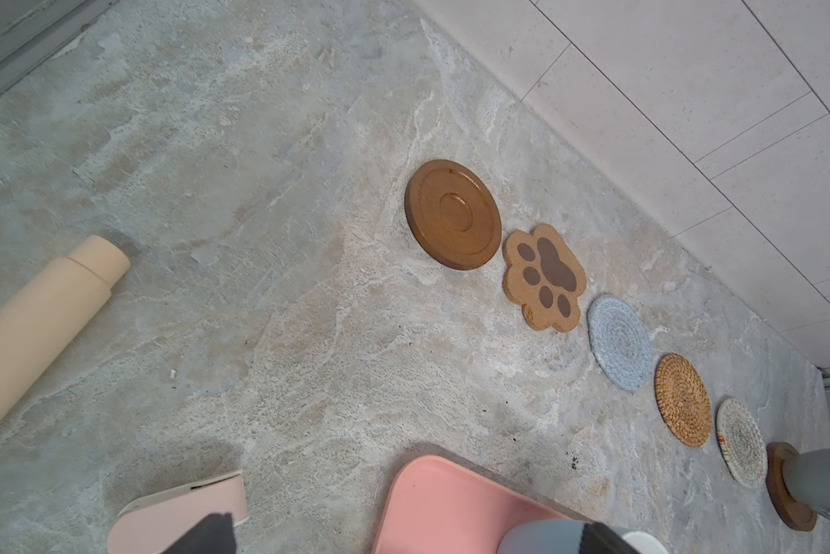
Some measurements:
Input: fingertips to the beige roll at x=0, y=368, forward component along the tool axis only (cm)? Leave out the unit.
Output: 8.9
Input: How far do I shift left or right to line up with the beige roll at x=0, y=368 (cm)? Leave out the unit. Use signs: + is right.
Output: -20.1
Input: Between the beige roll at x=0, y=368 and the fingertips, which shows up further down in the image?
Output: the fingertips
